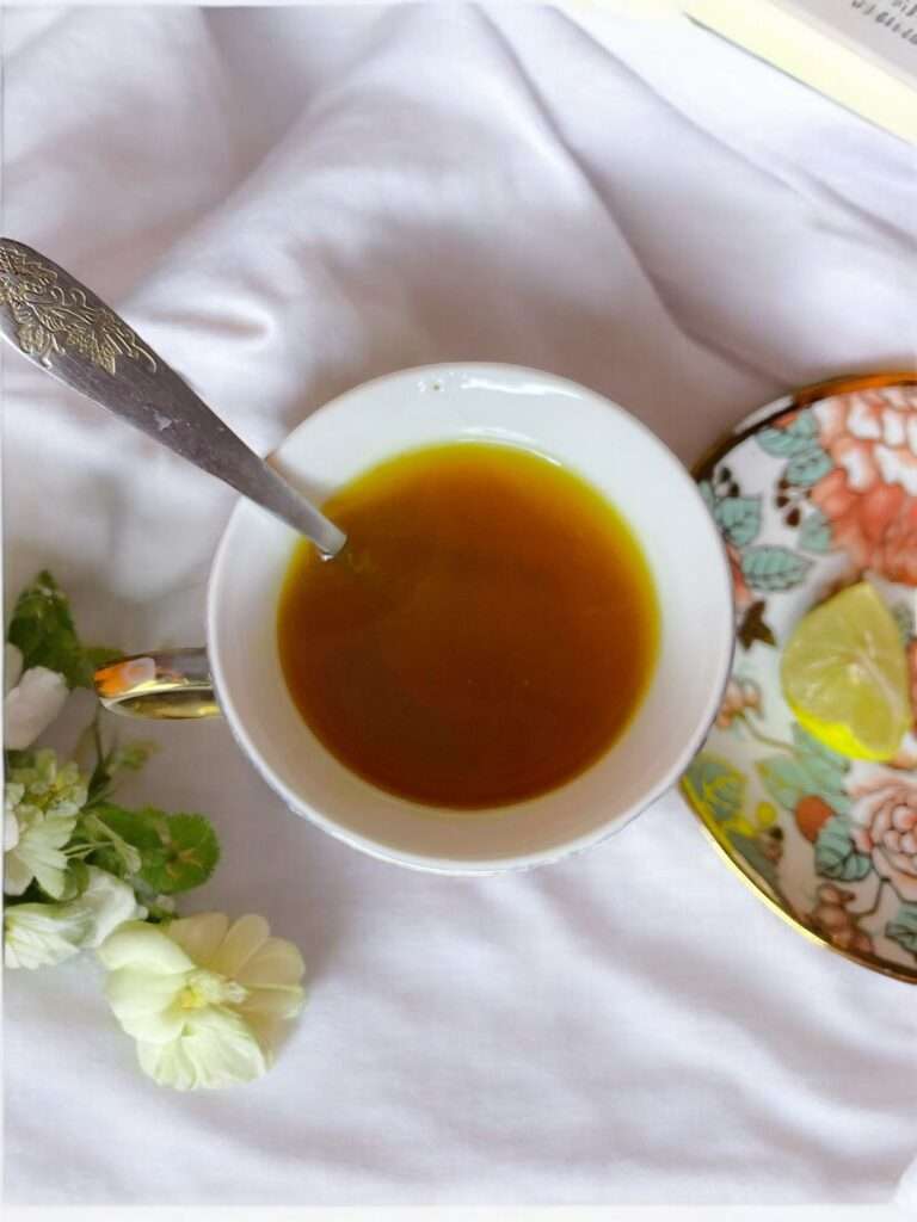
will need to grip the cup rim at pixel [515, 859], how wide is it
Roughly 0.089 metres.

need width of the white teacup
0.091 metres or so.

How much jaw opening does the amber tea liquid require?
Looks like 0.070 metres.

